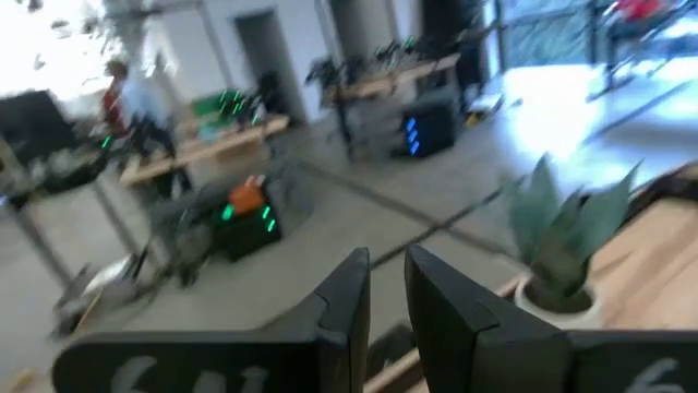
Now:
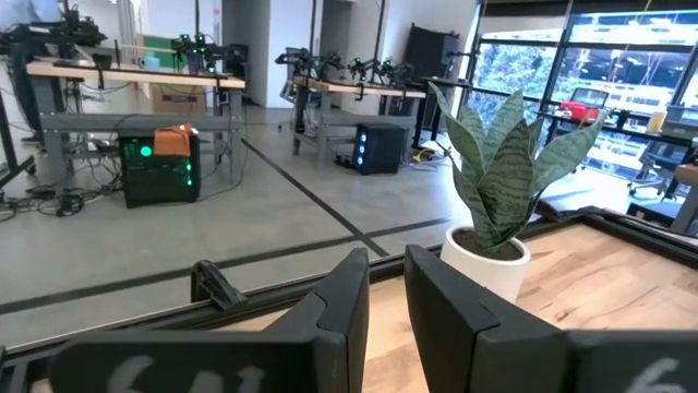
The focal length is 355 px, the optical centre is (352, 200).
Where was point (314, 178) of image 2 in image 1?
[377, 180]
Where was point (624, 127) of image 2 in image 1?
out of view
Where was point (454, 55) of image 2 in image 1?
[473, 5]
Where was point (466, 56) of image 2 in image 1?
[486, 1]
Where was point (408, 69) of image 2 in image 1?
[431, 39]
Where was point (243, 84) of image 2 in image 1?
[286, 121]
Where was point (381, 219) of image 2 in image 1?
[453, 203]
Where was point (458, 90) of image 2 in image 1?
[491, 36]
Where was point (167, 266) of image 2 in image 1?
[280, 309]
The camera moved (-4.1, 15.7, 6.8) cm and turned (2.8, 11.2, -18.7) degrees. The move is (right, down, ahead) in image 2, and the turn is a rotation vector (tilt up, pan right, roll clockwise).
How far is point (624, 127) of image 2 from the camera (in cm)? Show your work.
In image 1: out of view, so can't triangulate
Depth: about 387.7 cm
